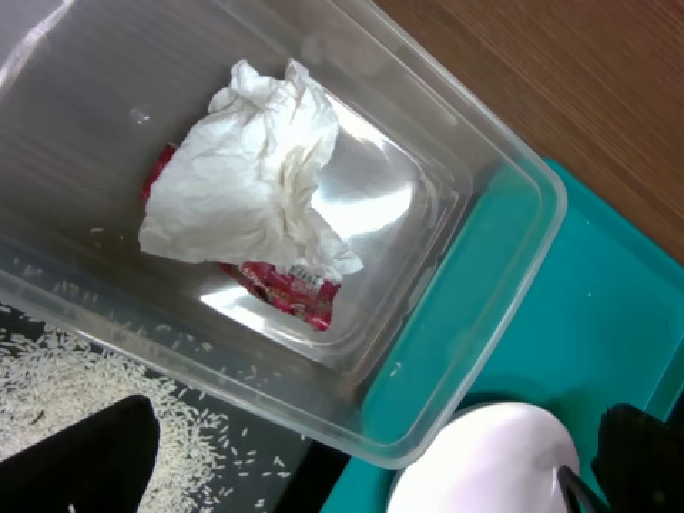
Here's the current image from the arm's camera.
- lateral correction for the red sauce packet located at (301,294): left
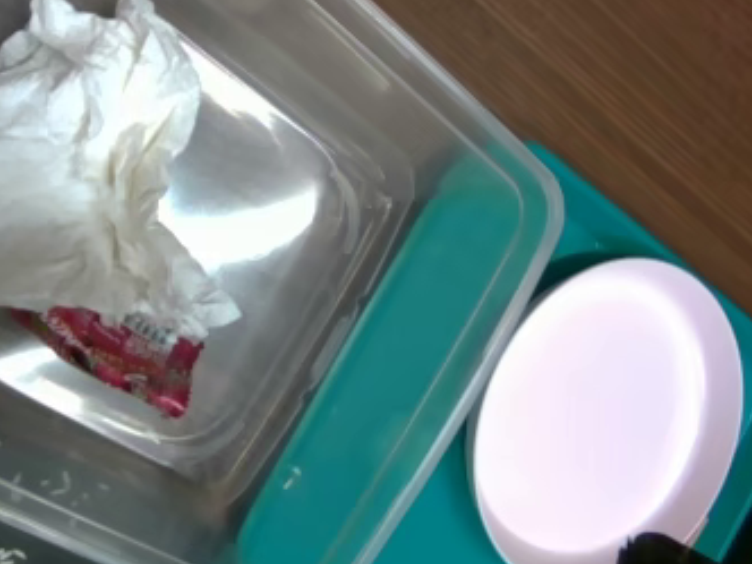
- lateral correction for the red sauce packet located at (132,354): left
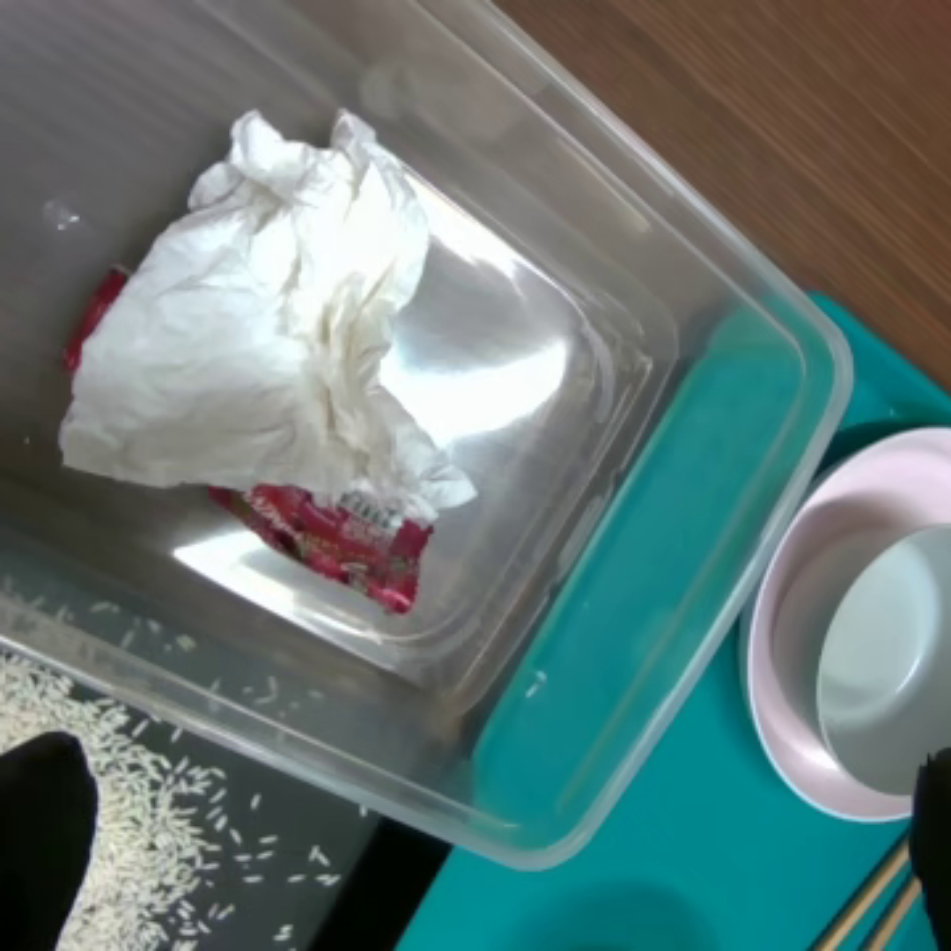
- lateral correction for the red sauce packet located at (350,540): left
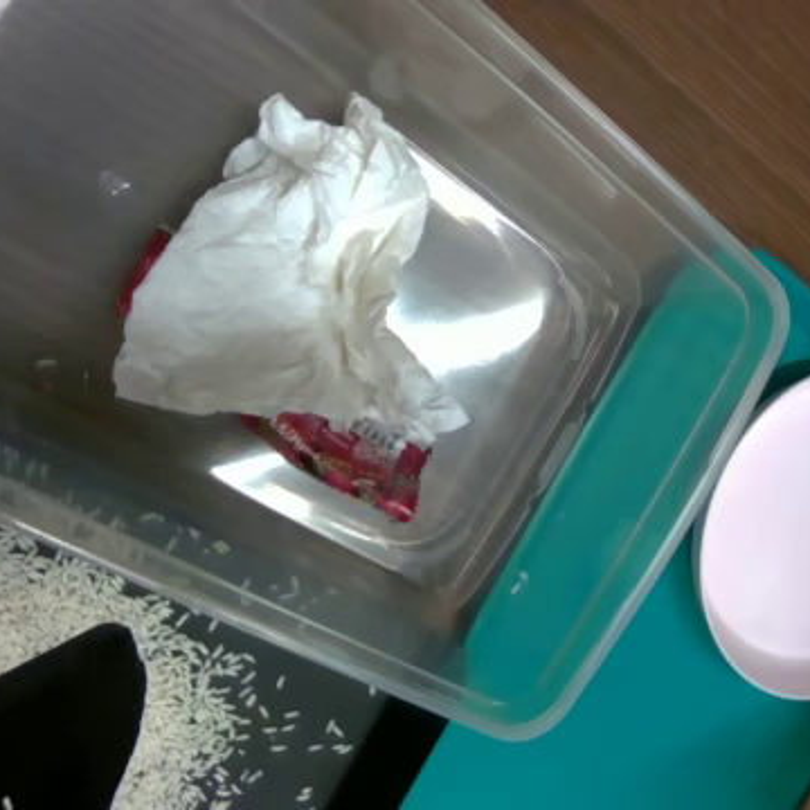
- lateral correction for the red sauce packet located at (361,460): left
